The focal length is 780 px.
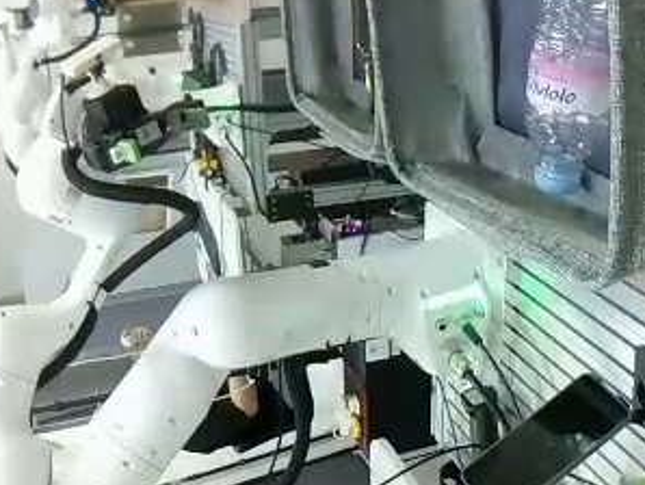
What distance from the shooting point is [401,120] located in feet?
2.088

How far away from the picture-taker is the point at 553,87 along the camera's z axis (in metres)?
0.470

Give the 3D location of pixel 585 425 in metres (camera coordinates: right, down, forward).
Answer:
(0.237, 0.165, 0.670)

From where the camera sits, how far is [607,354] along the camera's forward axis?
30.39 inches

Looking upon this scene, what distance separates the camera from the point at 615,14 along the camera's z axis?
34.2 centimetres

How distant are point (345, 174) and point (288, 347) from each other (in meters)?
1.872

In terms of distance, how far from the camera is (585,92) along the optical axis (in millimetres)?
460

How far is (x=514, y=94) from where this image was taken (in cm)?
60.7

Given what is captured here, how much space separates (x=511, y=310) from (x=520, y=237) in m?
0.482

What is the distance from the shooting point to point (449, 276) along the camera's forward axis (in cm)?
101.8

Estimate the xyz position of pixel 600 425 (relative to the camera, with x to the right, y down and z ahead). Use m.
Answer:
(0.249, 0.163, 0.662)

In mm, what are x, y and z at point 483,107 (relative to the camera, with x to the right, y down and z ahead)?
(133, -114, 642)

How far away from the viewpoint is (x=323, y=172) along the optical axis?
276.1 centimetres

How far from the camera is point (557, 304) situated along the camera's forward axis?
0.855m
